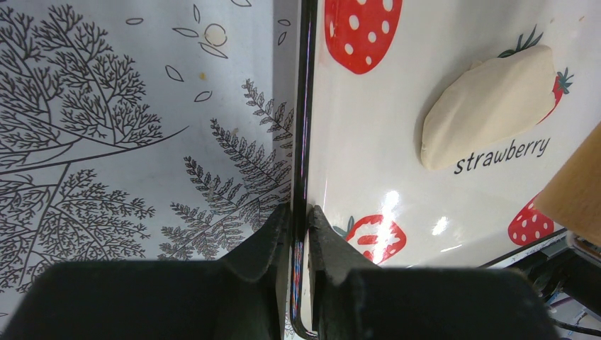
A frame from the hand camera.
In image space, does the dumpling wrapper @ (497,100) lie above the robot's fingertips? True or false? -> true
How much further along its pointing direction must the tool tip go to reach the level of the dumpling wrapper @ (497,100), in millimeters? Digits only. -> 61
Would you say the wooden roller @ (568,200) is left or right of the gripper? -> right
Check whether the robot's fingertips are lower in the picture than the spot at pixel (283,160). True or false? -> true
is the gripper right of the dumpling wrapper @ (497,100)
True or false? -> false
